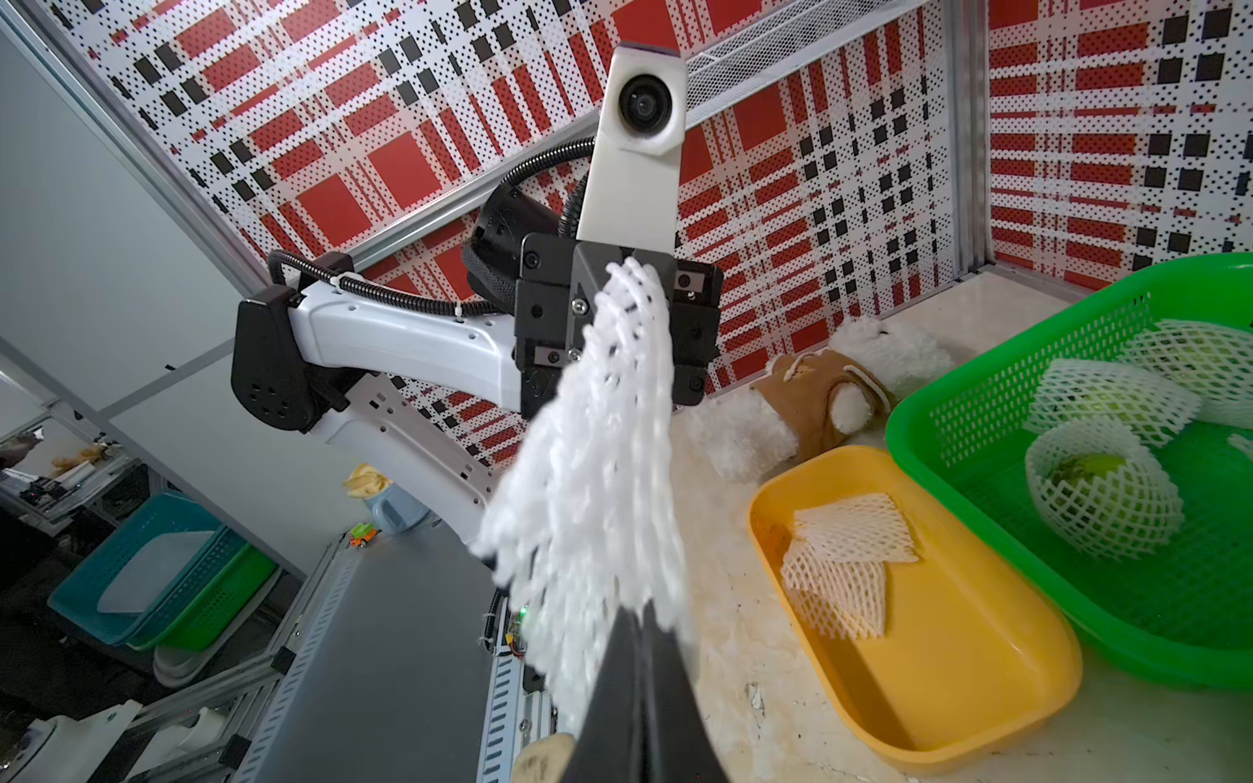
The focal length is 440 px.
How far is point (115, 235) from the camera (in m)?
0.62
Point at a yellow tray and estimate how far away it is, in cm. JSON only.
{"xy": [972, 667], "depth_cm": 34.0}
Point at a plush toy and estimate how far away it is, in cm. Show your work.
Position in the image: (824, 393)
Edges: (709, 459), (924, 331)
Size in the image = sqrt((924 - 709)^2 + (459 - 331)^2) = 250 px
Real size ≈ 29.8 cm
Depth = focal length * real size / size in the image = 440 * 29.8 / 250 = 52.4 cm
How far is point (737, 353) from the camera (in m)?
0.80
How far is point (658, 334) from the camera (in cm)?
11.4
